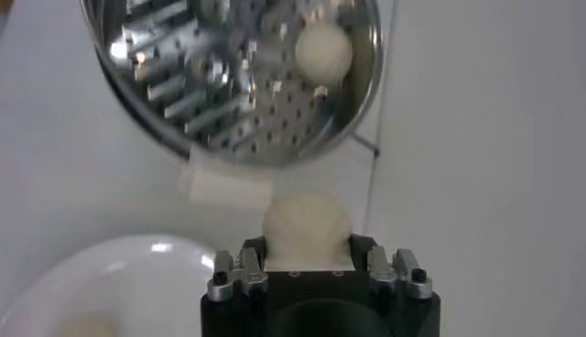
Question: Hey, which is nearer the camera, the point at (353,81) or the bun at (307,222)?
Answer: Closer: the bun at (307,222)

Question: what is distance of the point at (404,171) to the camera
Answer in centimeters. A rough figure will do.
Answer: About 54 centimeters from the camera.

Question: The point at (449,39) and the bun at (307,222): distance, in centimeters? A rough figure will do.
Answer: Approximately 48 centimeters.

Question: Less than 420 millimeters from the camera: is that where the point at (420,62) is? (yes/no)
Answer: no

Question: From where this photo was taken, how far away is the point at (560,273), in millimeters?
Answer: It's about 306 millimeters away.

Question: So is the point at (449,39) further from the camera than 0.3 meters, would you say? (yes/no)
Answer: yes

